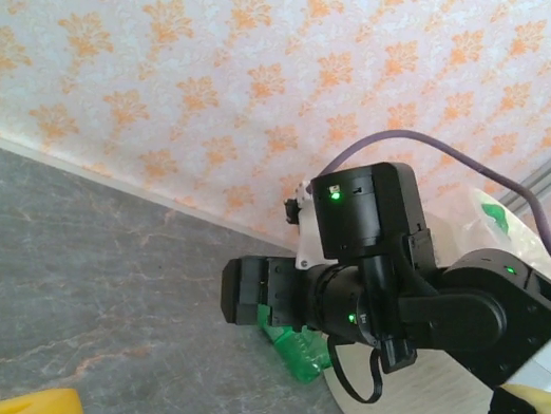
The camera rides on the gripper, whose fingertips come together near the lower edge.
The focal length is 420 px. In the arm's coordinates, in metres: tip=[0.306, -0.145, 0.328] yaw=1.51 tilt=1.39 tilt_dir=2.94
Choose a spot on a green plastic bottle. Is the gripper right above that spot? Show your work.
Green plastic bottle: pixel (302, 351)
Going straight down, the gripper lands: below the picture
Error right in the picture ≈ 0.227 m
Error up in the picture ≈ 0.285 m
Picture right, in the arm's axes = (cos(yaw), sin(yaw)) = (cos(1.51), sin(1.51)) = (0.061, 0.998)
Picture up, in the arm's axes = (-sin(yaw), cos(yaw)) = (-0.998, 0.061)
Move = error right * picture right + error up * picture up = 0.227 * (0.061, 0.998) + 0.285 * (-0.998, 0.061) = (-0.271, 0.244) m
Goal = tip + move = (0.306, -0.145) + (-0.271, 0.244) = (0.035, 0.099) m
Length of the move = sqrt((-0.271)^2 + 0.244^2) = 0.365 m
Lined up (within 0.02 m)? 0.365 >= 0.02, so no
